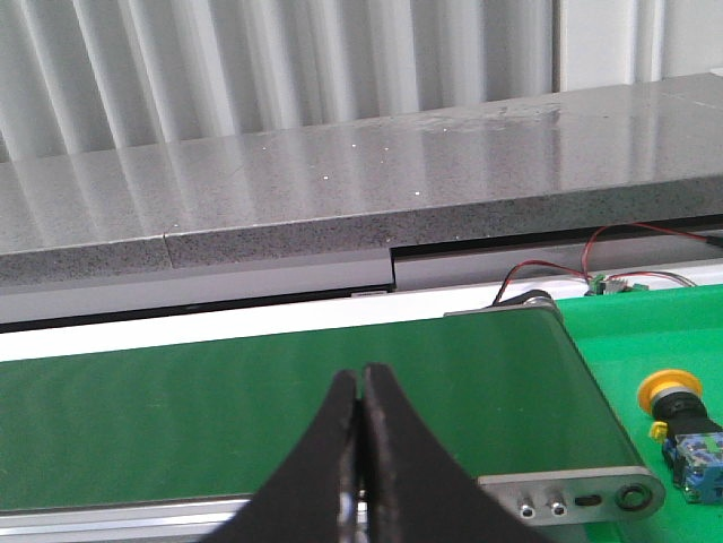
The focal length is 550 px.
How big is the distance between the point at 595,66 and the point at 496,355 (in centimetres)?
85.0

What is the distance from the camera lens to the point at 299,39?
3.275 feet

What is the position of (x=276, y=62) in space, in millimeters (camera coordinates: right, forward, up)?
(-145, 993, 347)

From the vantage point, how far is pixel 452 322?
38.6 cm

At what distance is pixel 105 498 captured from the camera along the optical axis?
28.0cm

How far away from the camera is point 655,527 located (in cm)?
29.7

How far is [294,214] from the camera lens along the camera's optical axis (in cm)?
57.9

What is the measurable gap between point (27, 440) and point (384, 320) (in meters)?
0.310

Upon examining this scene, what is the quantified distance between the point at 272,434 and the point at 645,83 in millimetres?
989

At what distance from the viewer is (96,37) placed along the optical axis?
40.05 inches

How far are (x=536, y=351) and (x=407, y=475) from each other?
290mm

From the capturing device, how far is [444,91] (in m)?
1.028

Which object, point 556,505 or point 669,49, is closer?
point 556,505

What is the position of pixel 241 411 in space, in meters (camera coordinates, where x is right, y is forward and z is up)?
(-0.069, 0.329, -0.090)

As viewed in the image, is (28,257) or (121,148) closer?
(28,257)

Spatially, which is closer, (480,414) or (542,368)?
(480,414)

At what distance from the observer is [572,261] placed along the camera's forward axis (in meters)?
0.575
